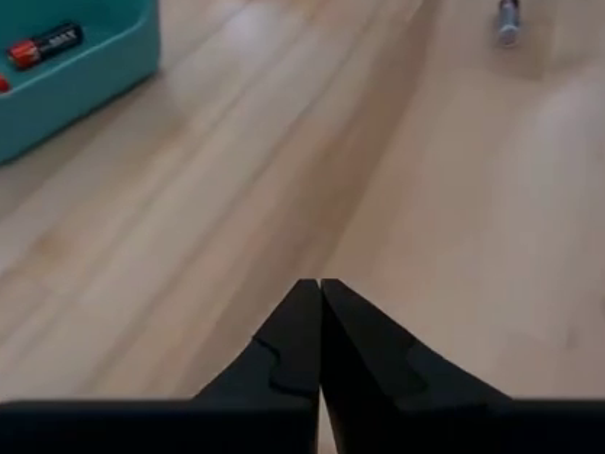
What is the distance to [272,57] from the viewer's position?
0.299m

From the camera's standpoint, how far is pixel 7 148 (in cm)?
21.8

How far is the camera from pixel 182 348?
166mm

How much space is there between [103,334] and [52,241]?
5.5 centimetres

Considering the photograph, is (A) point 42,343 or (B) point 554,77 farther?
(B) point 554,77

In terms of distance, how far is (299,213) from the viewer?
21.1 centimetres

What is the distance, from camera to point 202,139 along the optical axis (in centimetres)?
24.2

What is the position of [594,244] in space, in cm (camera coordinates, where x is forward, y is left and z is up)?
(20.4, -12.2, -0.7)

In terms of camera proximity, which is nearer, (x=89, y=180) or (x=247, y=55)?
(x=89, y=180)

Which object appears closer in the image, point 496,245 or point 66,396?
point 66,396

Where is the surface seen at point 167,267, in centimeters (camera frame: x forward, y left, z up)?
(18.9, 5.5, -1.6)

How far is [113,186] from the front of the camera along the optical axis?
0.717ft

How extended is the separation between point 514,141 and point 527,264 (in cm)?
8.1

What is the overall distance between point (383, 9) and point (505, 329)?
0.262 metres

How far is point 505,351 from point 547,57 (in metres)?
0.219

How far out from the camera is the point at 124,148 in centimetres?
23.6

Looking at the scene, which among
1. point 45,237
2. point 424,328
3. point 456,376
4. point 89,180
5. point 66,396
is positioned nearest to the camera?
point 456,376

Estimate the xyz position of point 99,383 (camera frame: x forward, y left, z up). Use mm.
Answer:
(156, 69, -53)

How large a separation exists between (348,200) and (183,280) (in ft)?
0.270

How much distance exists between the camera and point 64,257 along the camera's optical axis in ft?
0.624

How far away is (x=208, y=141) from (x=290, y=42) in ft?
0.368

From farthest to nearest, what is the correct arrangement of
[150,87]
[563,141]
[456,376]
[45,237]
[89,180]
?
[150,87] → [563,141] → [89,180] → [45,237] → [456,376]

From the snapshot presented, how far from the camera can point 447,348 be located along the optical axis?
170 mm
